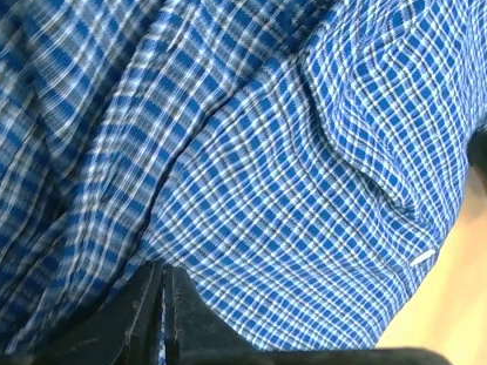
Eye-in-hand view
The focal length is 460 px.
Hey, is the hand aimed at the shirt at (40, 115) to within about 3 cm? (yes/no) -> No
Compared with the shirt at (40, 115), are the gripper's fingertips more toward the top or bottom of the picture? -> Bottom
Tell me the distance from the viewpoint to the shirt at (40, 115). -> About 10.3 cm
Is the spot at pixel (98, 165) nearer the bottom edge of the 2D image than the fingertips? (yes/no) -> No
